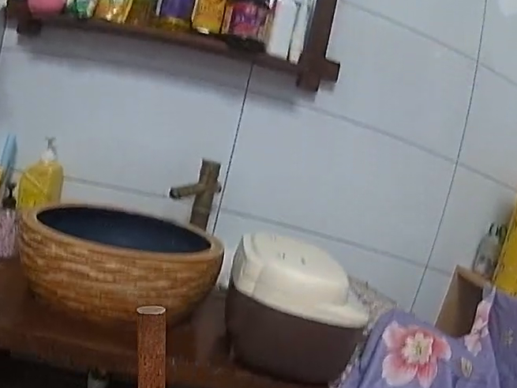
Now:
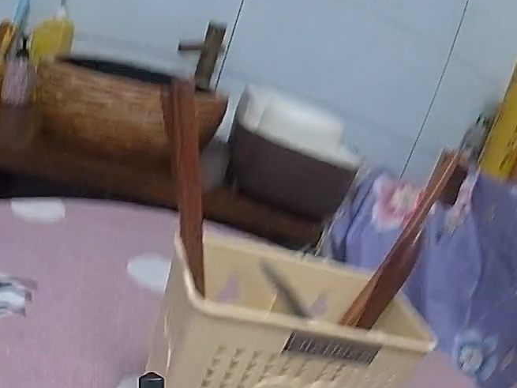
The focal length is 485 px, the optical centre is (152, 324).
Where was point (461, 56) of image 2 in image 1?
[468, 162]
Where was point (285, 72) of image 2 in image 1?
[286, 206]
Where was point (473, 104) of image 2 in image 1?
[485, 213]
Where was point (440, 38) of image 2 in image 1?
[445, 146]
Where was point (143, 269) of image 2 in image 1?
out of view
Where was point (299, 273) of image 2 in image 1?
out of view
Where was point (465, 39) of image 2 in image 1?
[471, 143]
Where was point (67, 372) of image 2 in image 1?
out of view
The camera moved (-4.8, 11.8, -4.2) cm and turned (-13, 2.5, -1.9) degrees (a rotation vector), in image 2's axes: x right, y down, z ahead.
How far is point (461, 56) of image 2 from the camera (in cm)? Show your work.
Same point in image 1: (468, 162)
Lens distortion: too large to triangulate
Estimated depth: about 99.3 cm
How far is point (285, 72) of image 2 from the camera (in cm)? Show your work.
Same point in image 1: (286, 206)
Lens distortion: too large to triangulate
Estimated depth: about 107.6 cm
